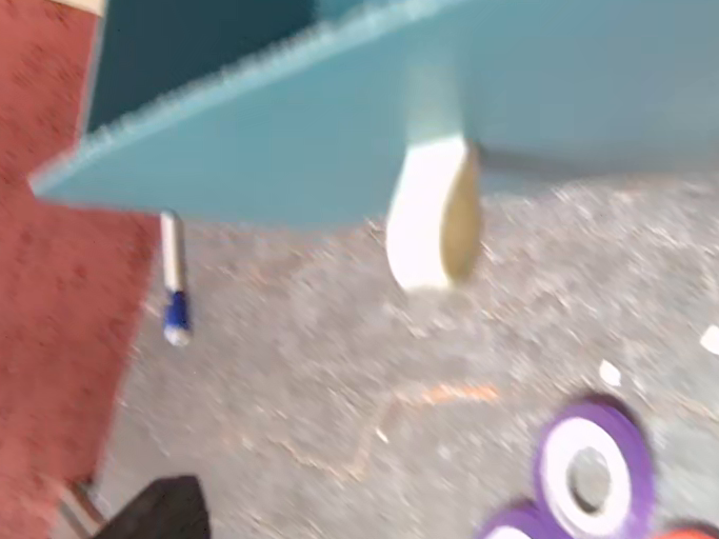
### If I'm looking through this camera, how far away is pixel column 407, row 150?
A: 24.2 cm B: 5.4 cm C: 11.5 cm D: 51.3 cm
C

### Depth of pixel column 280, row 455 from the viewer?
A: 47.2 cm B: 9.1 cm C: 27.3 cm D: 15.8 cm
A

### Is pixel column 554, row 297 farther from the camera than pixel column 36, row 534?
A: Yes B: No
B

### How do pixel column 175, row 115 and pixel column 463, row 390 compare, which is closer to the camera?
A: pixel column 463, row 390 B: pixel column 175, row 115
B

